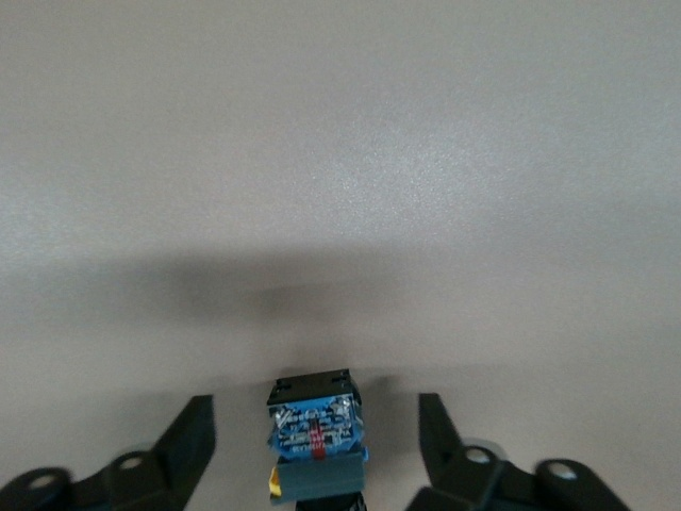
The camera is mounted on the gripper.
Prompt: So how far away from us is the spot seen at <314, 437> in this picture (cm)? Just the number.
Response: 14.6

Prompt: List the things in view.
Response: Two black gripper fingers, a small blue, black and teal object, a plain grey surface

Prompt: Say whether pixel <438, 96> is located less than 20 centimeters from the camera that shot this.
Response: yes

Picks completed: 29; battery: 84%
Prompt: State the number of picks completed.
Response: 29 picks

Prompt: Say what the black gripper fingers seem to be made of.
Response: They look like they're made of black plastic or coated metal.

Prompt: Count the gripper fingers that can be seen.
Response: Two

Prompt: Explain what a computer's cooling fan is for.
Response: It moves air over the hot parts to keep them from overheating.

